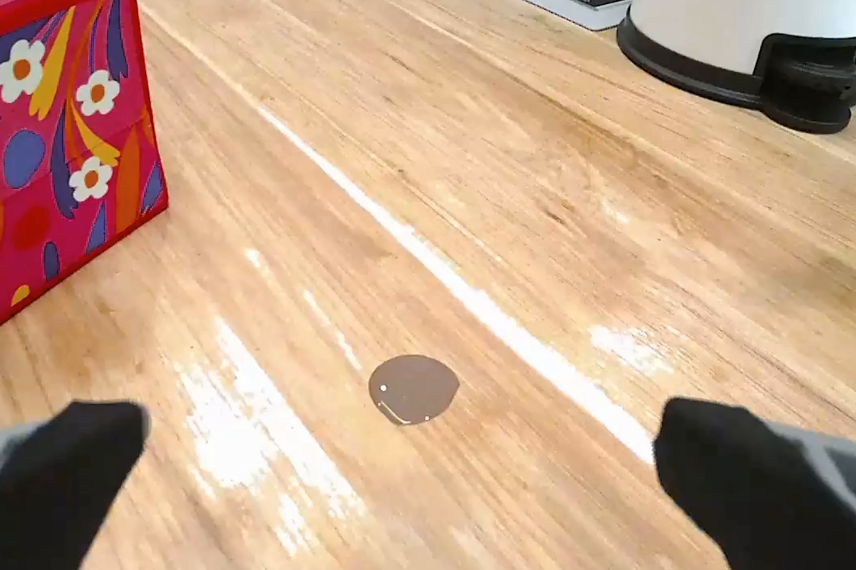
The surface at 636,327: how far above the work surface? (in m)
Its height is 0.000 meters.
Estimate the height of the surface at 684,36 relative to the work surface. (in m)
Its height is 0.031 meters.
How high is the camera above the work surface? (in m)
The camera is at 0.221 meters.
